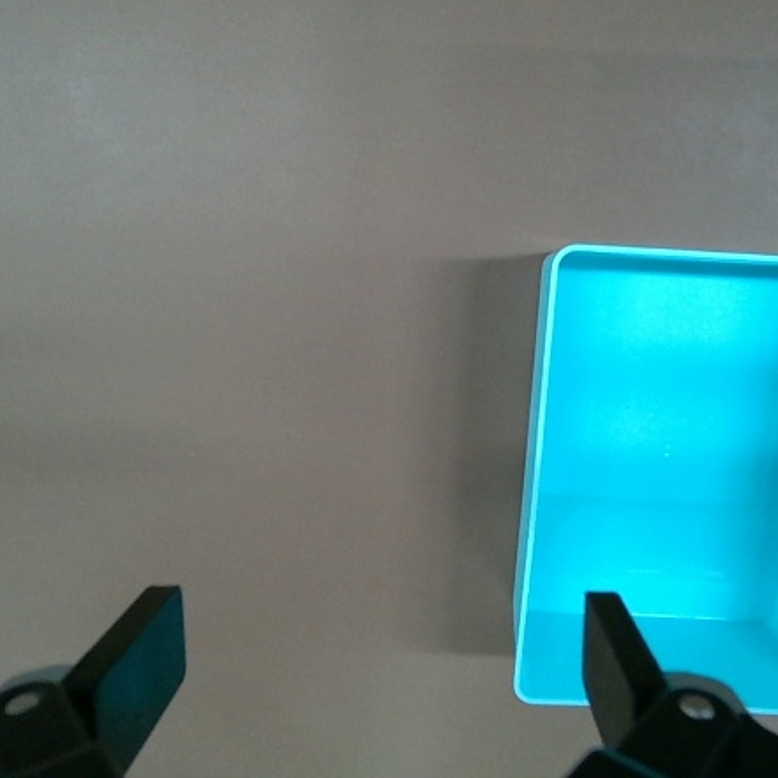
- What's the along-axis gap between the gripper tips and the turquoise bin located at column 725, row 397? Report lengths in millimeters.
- The gripper's remaining advance to be level with the turquoise bin located at column 725, row 397 is 344 millimeters.
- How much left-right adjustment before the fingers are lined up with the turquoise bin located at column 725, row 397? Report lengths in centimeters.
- Relative to the jaws, the side-to-side position of the turquoise bin located at column 725, row 397 is 23 centimeters to the right.
